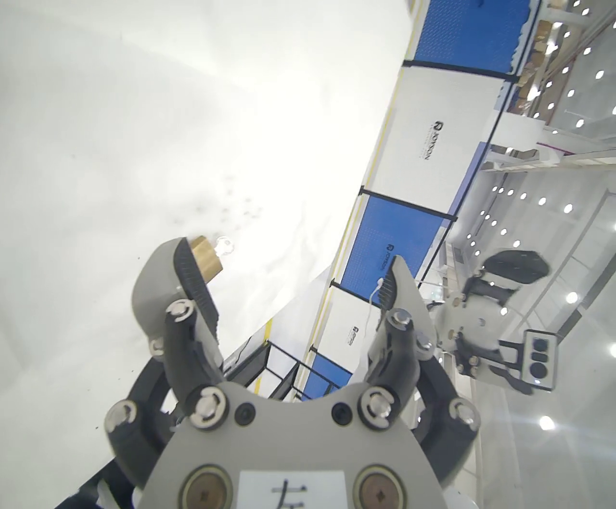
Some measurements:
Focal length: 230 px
Judging from the image, how far is the surface at 541,207 from the surface at 276,126?
=> 6.99 metres
Depth estimate for the surface at 276,126, please.
=> 0.23 metres
how far is the surface at 333,372 from the surface at 428,165 in real life
=> 3.92 metres
Please tell me the depth of the surface at 263,24 as seen from the camera.
=> 0.17 metres
At what distance from the camera does the surface at 541,207 appear?
=> 4.67 metres
